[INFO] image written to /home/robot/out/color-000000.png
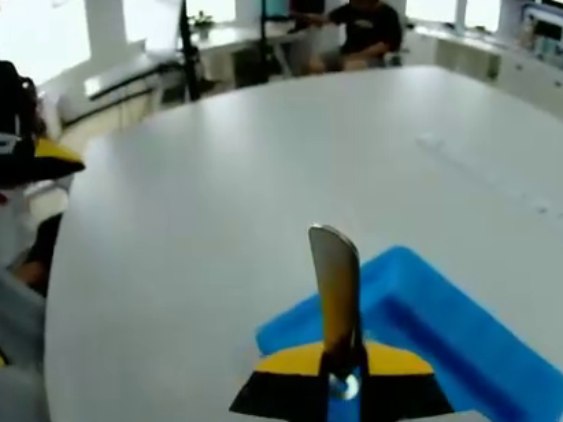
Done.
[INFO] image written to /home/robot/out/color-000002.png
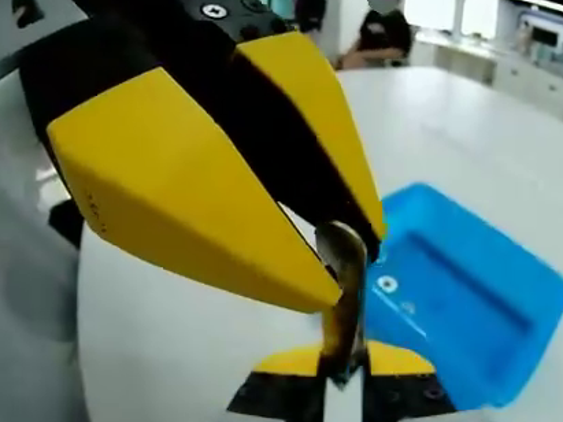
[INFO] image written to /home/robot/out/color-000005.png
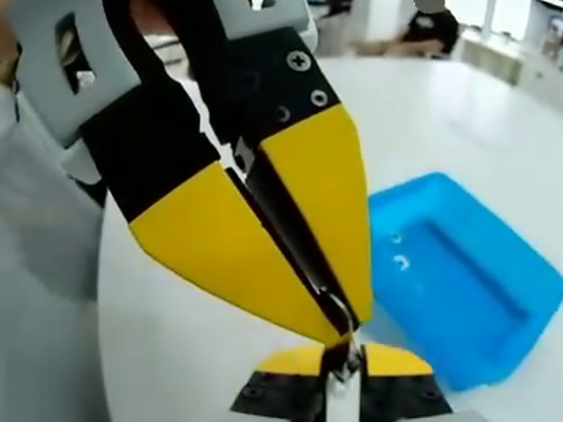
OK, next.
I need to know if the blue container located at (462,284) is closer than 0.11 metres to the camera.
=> no
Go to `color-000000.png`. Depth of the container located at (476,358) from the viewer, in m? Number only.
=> 0.152
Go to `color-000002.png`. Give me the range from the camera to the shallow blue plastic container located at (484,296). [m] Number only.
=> 0.195
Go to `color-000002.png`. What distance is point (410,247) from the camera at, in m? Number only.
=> 0.252
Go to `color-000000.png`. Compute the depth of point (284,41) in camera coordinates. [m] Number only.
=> 1.898
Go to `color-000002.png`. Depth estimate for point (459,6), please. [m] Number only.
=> 3.528
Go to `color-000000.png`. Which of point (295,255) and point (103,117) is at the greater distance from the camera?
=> point (103,117)
